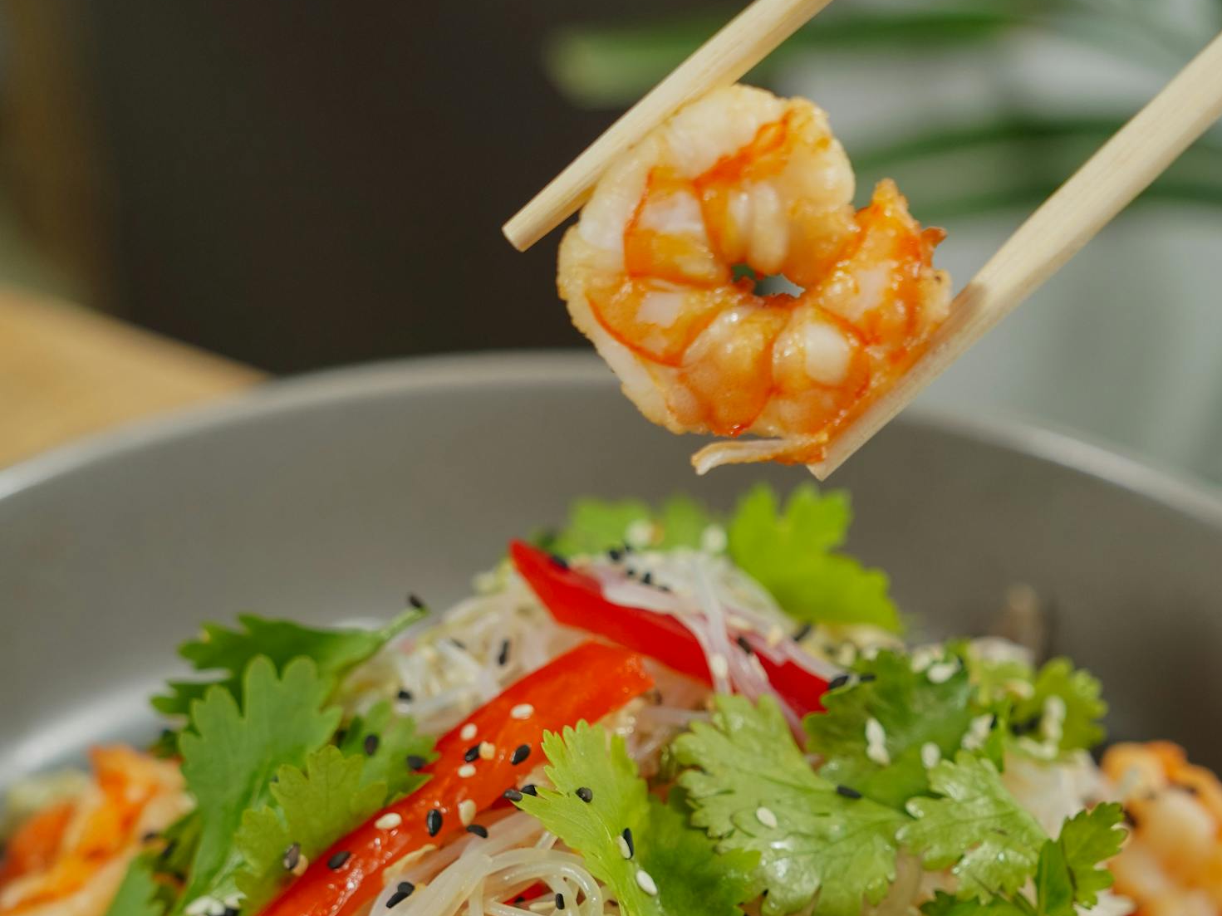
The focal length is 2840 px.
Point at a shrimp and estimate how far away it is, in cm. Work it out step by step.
Pixel: (709, 296)
Opposite edges: (602, 176), (896, 376)
Apparent size = sqrt((896 - 602)^2 + (376 - 176)^2) = 356 px
True size: about 3.9 cm
Distance from the camera = focal length * true size / apparent size = 2840 * 3.9 / 356 = 31.1 cm
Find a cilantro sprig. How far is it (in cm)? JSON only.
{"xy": [640, 854], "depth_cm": 34.1}
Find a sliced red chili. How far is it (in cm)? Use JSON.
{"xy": [443, 795], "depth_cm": 35.3}
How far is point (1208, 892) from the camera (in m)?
0.388
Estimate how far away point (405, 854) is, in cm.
34.9
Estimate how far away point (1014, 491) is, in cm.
44.5
